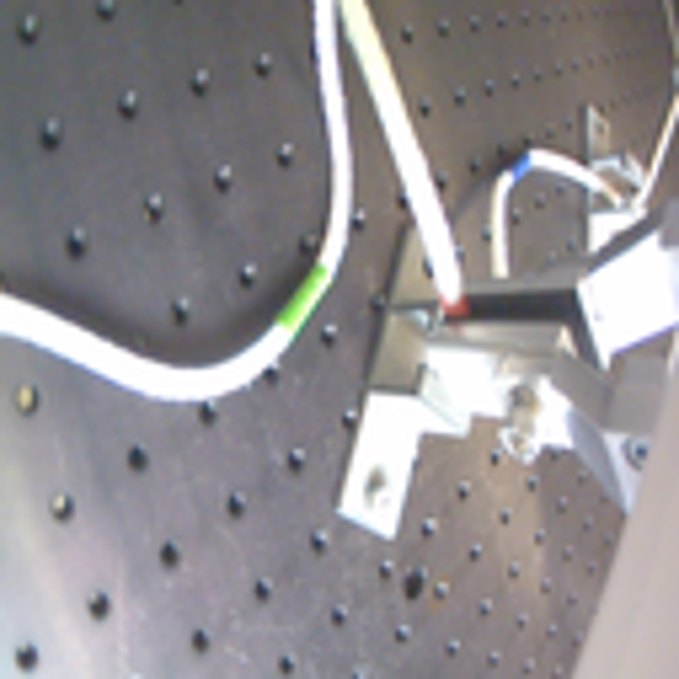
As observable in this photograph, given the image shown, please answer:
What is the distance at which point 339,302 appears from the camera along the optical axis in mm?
200

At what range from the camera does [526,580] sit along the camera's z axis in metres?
0.27

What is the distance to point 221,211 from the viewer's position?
0.567ft

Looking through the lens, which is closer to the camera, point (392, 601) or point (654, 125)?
point (392, 601)

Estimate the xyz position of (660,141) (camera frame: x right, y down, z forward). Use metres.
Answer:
(0.256, -0.119, 0.400)

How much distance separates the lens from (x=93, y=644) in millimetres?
145

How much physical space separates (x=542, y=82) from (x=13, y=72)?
0.26m

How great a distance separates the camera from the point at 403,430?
8.43 inches

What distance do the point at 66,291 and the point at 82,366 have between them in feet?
0.05

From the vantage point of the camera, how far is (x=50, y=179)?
14.1 centimetres

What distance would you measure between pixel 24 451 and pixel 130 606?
0.152ft

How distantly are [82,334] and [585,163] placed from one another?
0.919 feet

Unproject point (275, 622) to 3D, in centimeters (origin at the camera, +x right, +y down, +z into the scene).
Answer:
(-2.2, 7.2, 18.2)

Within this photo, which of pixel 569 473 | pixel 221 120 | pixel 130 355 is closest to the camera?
pixel 130 355

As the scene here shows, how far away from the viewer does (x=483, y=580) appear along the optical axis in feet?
0.82

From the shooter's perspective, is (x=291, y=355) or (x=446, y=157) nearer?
(x=291, y=355)

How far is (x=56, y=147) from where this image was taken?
0.15 m
